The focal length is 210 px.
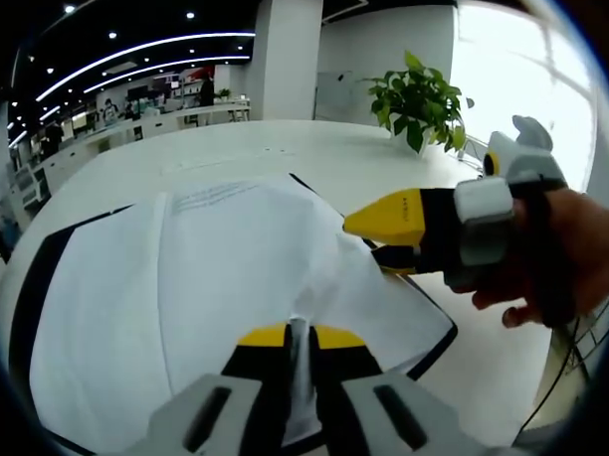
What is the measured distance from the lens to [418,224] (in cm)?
10.9

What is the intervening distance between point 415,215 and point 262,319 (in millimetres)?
111

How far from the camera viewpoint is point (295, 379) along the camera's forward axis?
8.5cm

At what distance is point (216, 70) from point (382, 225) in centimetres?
705.6

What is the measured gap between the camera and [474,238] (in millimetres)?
85

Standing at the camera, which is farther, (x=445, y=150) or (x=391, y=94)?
(x=445, y=150)

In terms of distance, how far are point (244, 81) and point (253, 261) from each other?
713.2 centimetres

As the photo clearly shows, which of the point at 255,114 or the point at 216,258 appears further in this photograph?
the point at 255,114

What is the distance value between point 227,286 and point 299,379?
0.262 feet

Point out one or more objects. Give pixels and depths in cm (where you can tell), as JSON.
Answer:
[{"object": "black folder", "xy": [31, 290]}, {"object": "green plant", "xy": [419, 101]}, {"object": "white page", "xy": [231, 279], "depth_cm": 14.1}, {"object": "white table", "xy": [281, 140], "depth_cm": 54.3}]

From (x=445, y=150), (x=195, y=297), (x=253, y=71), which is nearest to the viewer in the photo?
(x=195, y=297)

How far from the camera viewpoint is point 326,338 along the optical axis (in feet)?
0.300

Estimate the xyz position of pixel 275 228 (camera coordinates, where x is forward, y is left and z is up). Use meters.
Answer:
(0.190, 0.027, 0.000)

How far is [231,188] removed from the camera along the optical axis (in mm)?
247

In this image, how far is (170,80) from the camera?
9.974ft

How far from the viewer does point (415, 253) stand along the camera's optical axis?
0.453 ft

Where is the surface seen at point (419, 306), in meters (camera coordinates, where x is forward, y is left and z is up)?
(0.131, -0.085, -0.058)

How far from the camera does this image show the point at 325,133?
2.282 ft
